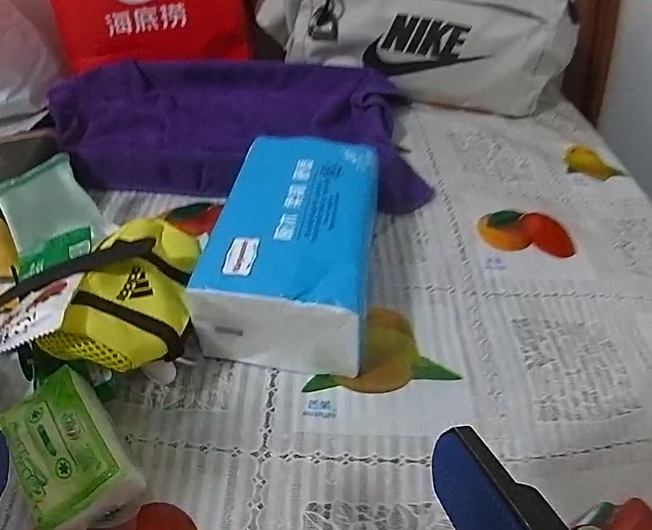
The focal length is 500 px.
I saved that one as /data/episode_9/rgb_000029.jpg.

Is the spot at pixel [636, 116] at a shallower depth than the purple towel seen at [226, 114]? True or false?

false

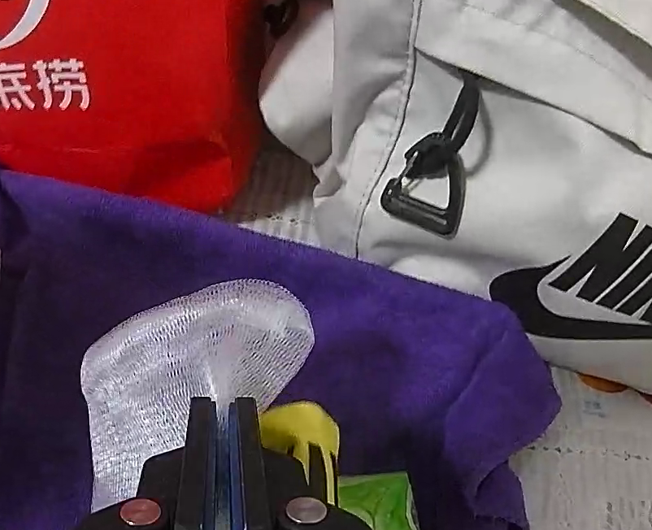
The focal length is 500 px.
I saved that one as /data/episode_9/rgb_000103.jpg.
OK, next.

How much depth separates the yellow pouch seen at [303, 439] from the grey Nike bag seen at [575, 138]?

Looks like 4.0 cm.

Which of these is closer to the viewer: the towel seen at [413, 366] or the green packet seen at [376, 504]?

the green packet

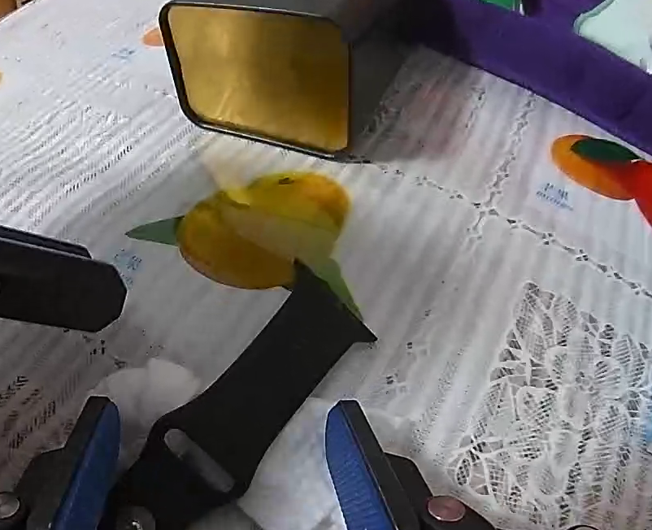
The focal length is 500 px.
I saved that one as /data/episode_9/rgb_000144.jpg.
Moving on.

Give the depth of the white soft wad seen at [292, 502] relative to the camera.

Maybe 11.6 cm.

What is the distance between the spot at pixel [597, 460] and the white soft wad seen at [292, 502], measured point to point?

About 8.9 cm apart.

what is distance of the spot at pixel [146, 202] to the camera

18.3 cm, roughly.

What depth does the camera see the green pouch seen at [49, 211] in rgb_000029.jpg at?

The depth is 30.1 cm.

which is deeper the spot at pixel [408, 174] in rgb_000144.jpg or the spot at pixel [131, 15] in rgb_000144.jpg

The spot at pixel [131, 15] in rgb_000144.jpg is more distant.

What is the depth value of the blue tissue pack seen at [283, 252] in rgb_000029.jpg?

Close to 25.5 cm.

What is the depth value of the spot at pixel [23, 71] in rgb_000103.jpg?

Maybe 19.4 cm.

